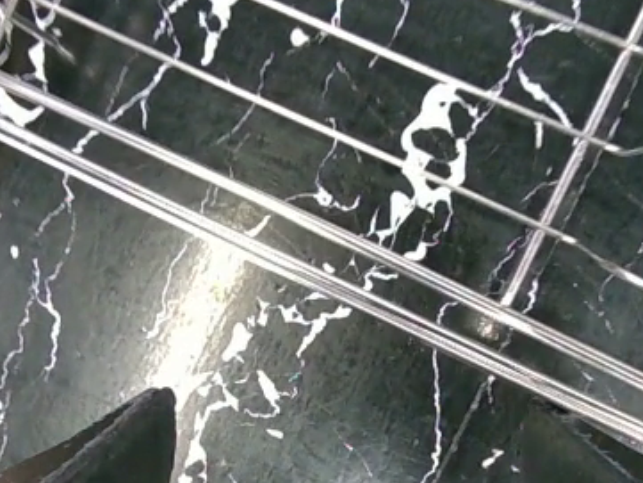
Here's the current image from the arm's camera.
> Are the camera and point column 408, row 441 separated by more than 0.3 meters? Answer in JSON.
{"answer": false}
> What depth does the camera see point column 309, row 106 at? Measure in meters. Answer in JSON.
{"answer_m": 0.256}
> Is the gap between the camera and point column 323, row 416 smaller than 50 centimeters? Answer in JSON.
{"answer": true}
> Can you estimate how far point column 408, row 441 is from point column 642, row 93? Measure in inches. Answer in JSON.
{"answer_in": 5.6}
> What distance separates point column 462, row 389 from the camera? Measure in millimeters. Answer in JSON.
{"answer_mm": 239}
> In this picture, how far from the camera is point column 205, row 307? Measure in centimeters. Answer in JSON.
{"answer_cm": 25.6}
